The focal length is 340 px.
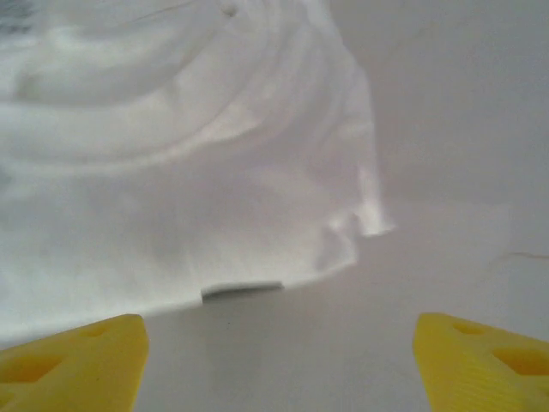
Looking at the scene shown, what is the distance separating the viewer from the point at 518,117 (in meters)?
0.20

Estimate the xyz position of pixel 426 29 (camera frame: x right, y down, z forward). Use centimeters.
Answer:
(9.3, -10.8, 20.4)

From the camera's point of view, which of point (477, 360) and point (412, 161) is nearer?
point (477, 360)

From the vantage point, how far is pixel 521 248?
19.7 centimetres

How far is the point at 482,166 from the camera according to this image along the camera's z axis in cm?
20.0

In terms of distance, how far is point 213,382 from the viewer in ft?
0.57

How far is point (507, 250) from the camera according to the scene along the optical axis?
0.645ft

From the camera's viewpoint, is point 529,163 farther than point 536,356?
Yes

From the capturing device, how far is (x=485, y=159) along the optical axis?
20.0 centimetres

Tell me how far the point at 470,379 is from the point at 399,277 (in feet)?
0.41

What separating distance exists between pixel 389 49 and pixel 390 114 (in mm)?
40

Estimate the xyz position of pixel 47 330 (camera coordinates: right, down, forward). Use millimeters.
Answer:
(-106, 58, 155)

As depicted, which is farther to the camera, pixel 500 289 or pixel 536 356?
pixel 500 289

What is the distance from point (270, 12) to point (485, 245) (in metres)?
0.18

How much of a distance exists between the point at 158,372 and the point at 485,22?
0.28 m

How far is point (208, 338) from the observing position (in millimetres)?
177

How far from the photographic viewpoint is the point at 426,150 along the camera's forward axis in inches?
7.77
